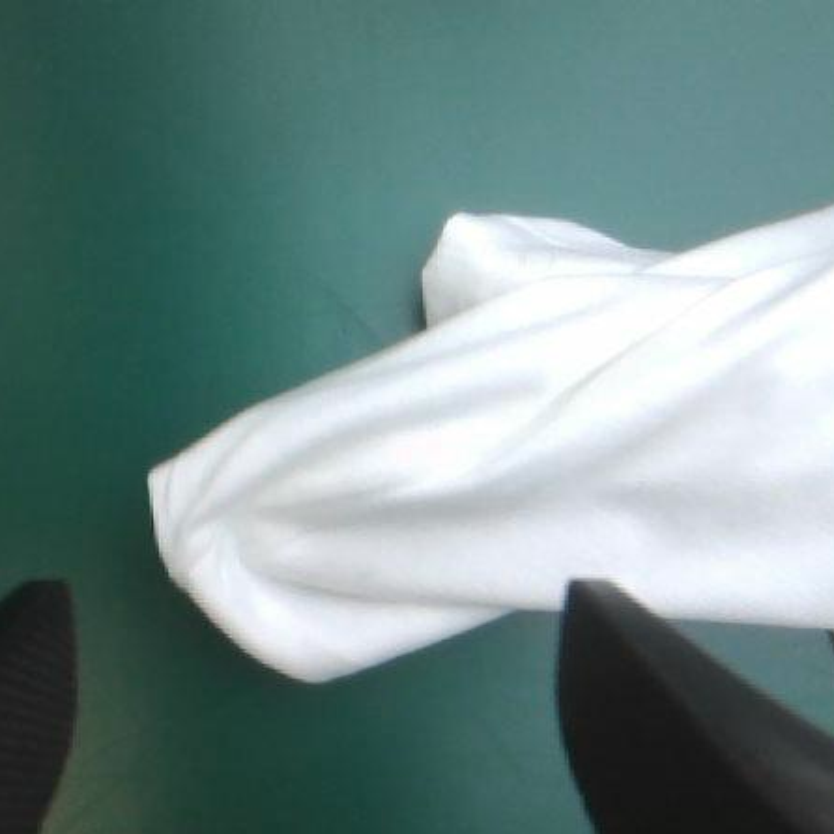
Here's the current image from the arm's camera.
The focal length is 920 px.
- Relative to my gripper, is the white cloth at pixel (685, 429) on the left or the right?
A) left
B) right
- B
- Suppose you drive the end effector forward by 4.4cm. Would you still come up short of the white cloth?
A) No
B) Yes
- B
